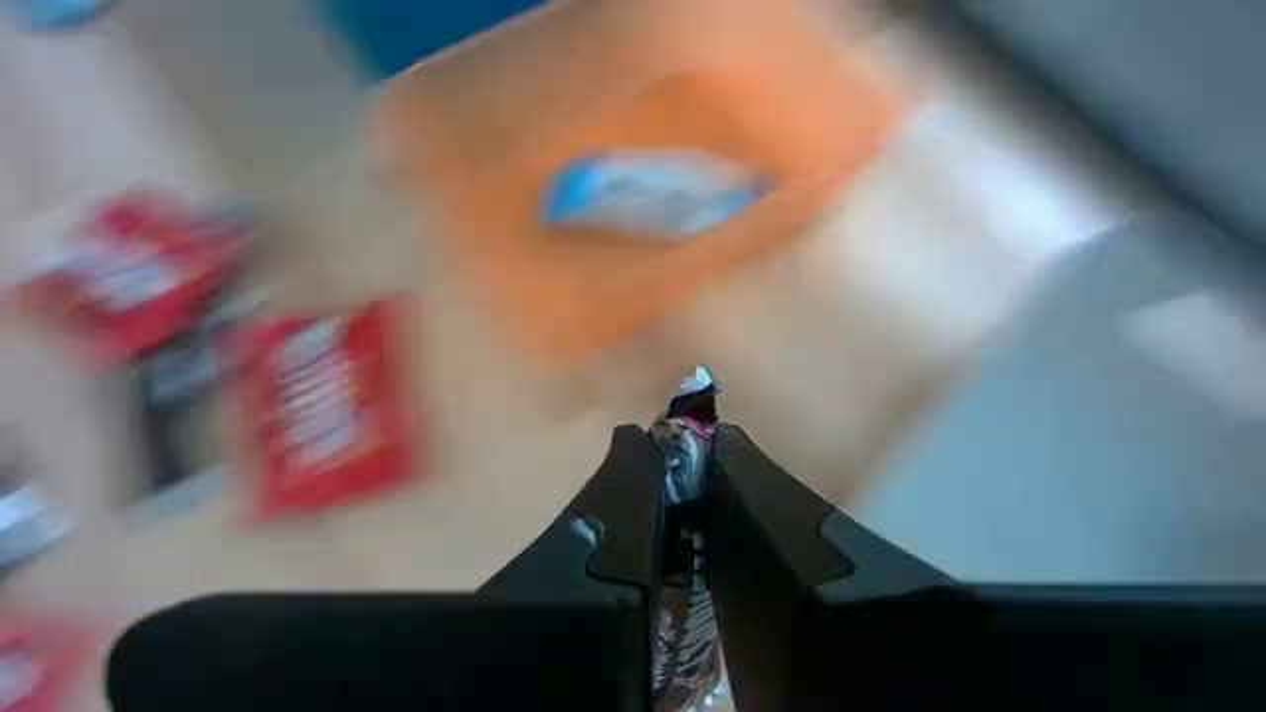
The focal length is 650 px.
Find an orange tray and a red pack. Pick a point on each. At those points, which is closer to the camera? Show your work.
Orange tray: at (723, 78), depth ~ 32.7 cm
Red pack: at (319, 384), depth ~ 27.4 cm
Comparison: 27.4 < 32.7
Closer to the camera: red pack
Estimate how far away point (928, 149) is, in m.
0.334
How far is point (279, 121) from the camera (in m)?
0.321
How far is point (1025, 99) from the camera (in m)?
0.347
